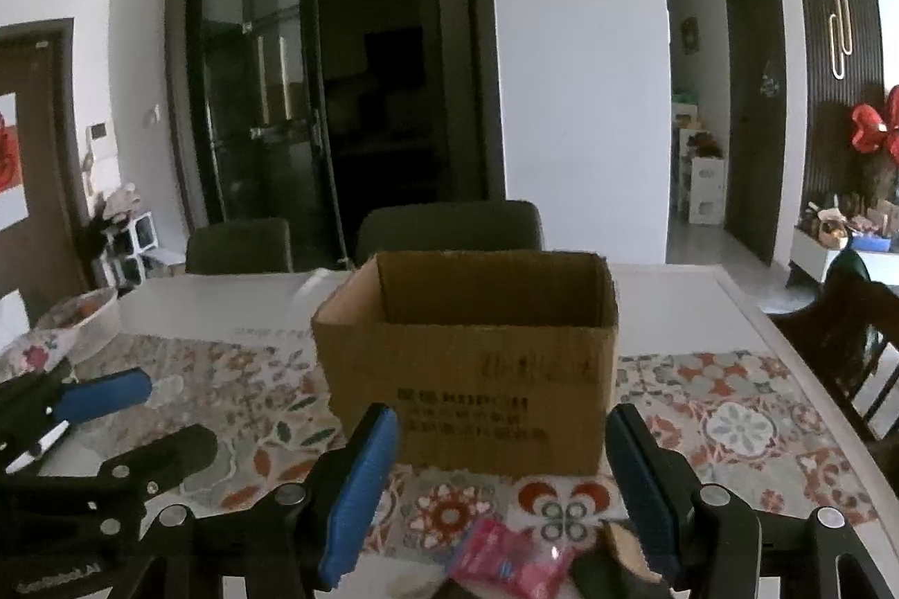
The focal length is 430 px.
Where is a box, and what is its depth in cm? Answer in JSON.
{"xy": [489, 354], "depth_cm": 28.9}
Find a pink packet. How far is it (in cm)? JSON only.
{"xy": [493, 555], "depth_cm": 25.3}
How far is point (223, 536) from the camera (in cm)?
6.4
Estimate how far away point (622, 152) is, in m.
1.38
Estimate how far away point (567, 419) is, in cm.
30.6
